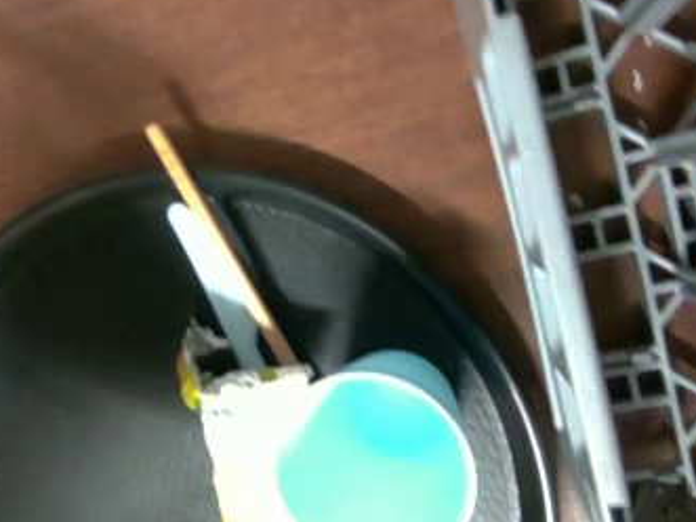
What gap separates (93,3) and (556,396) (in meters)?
0.29

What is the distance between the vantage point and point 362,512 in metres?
0.28

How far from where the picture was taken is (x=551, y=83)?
0.30 m

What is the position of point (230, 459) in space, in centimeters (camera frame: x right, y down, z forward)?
(-5.6, 9.4, 31.6)

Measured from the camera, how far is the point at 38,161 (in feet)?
1.19

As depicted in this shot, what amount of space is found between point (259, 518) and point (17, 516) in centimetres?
16.5

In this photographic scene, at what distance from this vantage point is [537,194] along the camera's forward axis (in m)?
0.22

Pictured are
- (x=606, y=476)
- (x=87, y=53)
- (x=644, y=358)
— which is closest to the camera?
(x=606, y=476)

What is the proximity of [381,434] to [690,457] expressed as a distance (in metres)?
0.13

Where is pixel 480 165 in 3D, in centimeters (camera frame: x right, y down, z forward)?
(5.9, -4.3, 31.9)

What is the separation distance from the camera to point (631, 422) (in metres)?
0.31

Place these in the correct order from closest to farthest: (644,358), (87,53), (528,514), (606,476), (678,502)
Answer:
1. (678,502)
2. (606,476)
3. (644,358)
4. (528,514)
5. (87,53)

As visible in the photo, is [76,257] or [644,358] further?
[76,257]

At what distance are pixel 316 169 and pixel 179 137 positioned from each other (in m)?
0.07

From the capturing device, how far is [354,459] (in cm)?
31.0

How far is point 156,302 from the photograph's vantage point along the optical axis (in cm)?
35.2

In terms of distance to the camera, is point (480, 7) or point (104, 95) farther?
point (104, 95)

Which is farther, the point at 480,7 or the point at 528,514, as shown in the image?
the point at 528,514

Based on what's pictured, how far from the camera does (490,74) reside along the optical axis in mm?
258

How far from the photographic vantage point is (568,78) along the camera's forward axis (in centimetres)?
29.4

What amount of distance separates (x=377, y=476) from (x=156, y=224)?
6.58 inches

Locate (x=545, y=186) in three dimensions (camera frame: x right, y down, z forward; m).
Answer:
(0.060, -0.023, 0.217)

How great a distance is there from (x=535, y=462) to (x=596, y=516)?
5.3 centimetres
